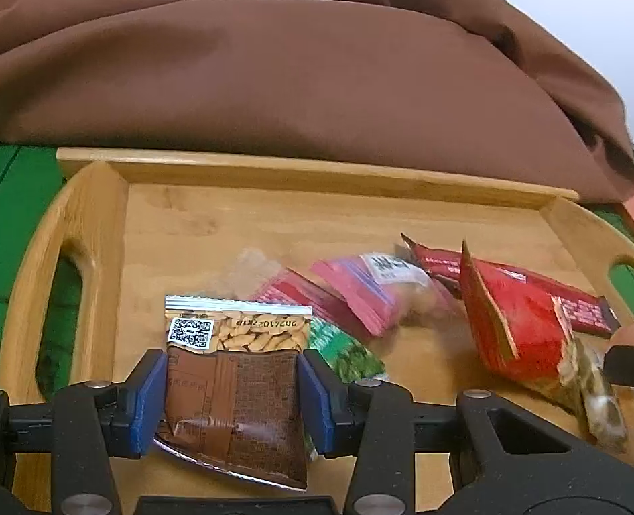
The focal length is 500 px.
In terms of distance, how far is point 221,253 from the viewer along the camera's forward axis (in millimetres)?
244

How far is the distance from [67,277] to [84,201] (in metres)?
0.038

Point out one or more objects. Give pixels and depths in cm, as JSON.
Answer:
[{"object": "brown cloth", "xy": [206, 66], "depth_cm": 29.6}, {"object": "wooden tray", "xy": [279, 207], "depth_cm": 28.1}, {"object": "brown peanut packet", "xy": [236, 395], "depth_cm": 14.4}]

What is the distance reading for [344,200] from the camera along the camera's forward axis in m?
0.302

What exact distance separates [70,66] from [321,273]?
0.672ft

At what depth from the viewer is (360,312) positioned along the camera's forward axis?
20.4 centimetres

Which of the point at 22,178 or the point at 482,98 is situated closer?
the point at 22,178

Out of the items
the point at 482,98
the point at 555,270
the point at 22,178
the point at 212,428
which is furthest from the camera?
the point at 482,98

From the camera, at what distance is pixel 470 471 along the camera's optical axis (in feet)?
0.266

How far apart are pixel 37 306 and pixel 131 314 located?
0.051 meters

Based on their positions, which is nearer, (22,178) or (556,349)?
(556,349)

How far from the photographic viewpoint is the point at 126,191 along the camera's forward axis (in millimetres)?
259

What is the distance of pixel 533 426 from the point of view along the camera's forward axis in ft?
0.287

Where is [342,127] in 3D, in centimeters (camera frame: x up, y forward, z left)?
(8.5, 32.3, -1.8)

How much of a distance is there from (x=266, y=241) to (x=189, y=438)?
13.6cm

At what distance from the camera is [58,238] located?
0.603ft

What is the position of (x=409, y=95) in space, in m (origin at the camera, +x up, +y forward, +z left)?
(0.121, 0.363, -0.073)

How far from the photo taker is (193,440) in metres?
0.137
